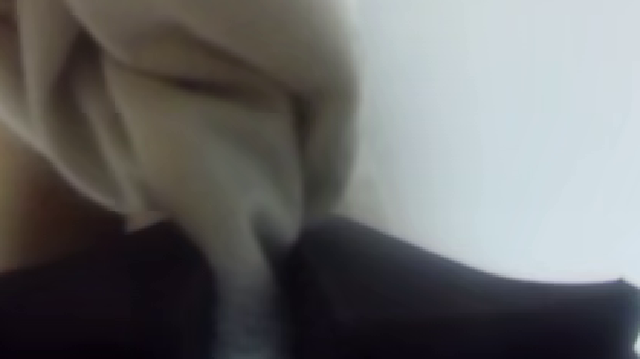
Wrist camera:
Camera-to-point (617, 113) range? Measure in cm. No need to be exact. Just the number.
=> 47
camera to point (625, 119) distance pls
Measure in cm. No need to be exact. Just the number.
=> 47
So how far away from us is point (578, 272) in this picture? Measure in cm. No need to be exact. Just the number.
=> 54
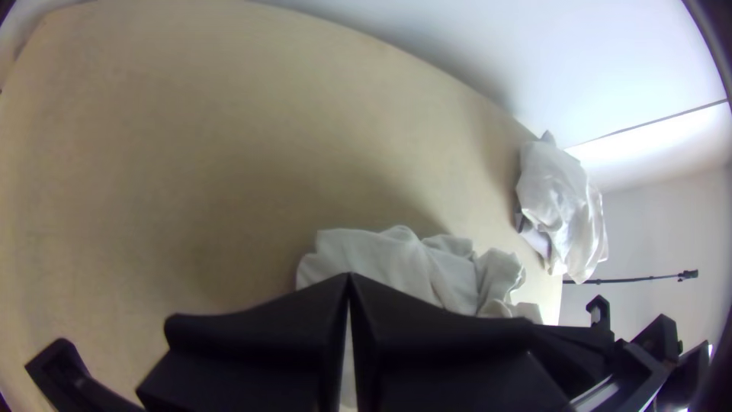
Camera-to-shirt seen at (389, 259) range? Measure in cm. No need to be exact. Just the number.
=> 21
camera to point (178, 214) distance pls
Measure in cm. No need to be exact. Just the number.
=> 20
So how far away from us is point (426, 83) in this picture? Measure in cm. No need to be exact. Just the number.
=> 36
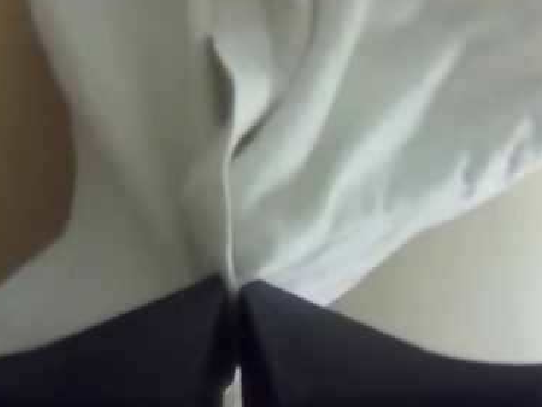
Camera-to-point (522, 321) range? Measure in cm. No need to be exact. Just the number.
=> 32
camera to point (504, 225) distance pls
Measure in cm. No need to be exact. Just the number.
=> 32
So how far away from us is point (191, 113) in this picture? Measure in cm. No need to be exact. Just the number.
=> 18
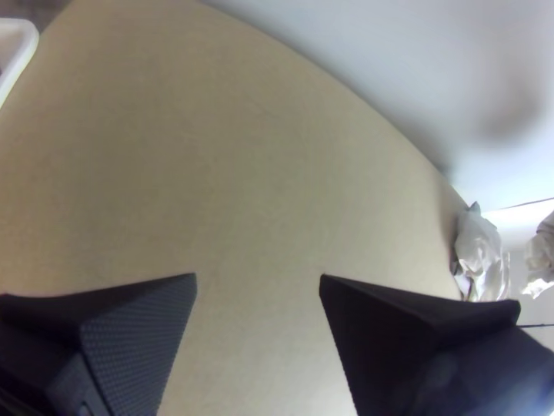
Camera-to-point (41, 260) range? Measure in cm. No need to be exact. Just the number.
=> 16
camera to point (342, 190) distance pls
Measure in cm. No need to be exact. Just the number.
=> 37
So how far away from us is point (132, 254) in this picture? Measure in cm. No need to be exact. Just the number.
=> 21
